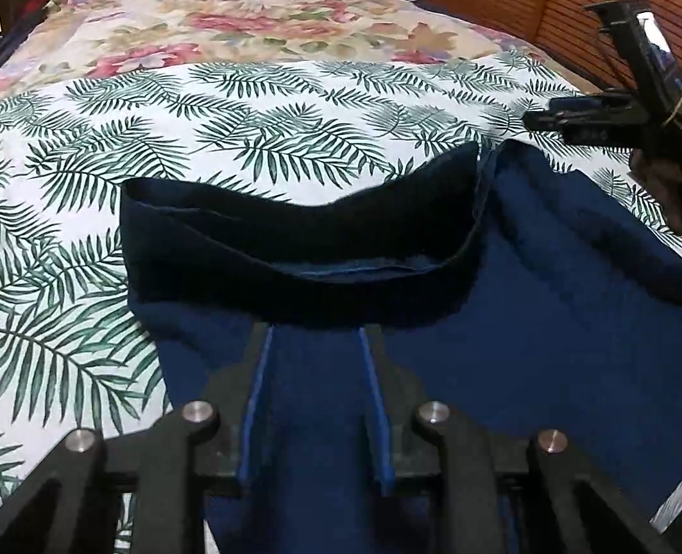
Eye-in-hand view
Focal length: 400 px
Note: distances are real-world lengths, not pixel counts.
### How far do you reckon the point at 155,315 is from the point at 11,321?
116 mm

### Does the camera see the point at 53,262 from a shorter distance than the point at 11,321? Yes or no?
No

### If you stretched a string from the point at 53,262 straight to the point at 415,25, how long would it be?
996 mm

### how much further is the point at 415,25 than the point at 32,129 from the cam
505 mm

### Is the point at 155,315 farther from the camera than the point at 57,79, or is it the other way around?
The point at 57,79

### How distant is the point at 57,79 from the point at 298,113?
462 mm

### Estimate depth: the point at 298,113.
460 mm

